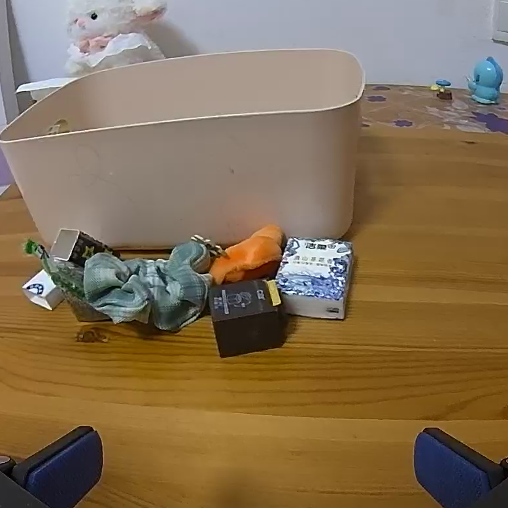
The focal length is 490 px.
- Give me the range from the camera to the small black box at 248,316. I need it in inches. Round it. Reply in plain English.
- From the viewpoint of this photo, the small black box at 248,316 is 11 inches away.
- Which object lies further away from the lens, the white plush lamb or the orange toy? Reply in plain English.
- Of the white plush lamb and the orange toy, the one farther from the camera is the white plush lamb.
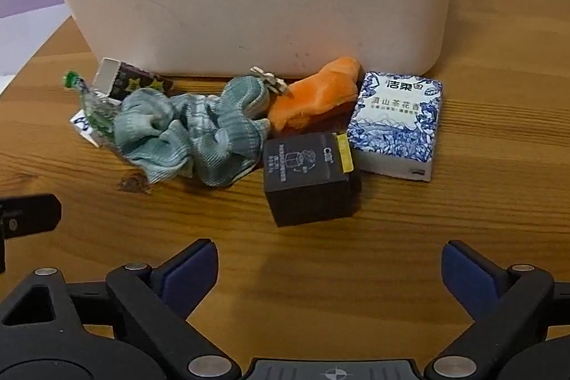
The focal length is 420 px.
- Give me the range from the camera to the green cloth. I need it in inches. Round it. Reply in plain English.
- From the viewpoint of this photo, the green cloth is 8 inches away.
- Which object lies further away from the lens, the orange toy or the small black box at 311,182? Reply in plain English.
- Of the orange toy and the small black box at 311,182, the one farther from the camera is the orange toy.
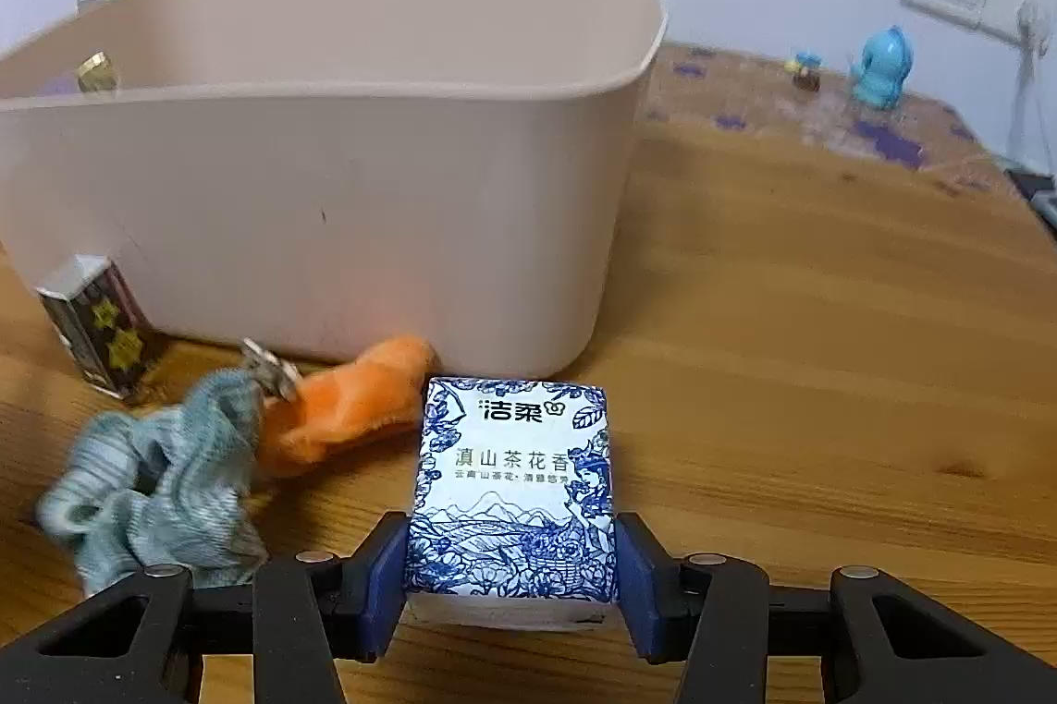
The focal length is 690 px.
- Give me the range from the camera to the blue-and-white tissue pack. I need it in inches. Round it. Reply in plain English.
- From the viewpoint of this photo, the blue-and-white tissue pack is 5 inches away.
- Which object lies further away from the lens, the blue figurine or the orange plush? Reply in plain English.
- Of the blue figurine and the orange plush, the one farther from the camera is the blue figurine.
